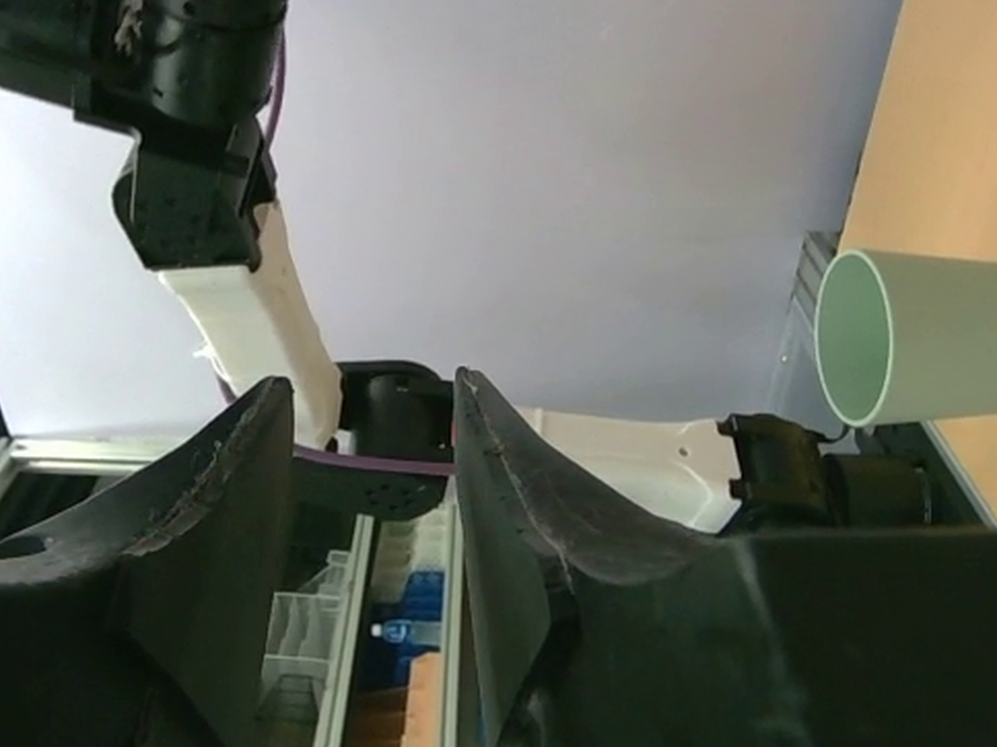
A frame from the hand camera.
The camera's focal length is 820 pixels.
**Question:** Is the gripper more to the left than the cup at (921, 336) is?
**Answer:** yes

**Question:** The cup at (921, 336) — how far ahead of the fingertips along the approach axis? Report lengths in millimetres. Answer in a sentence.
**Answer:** Along the gripper's pointing direction, the cup at (921, 336) lies ahead of the fingertips by 126 millimetres.

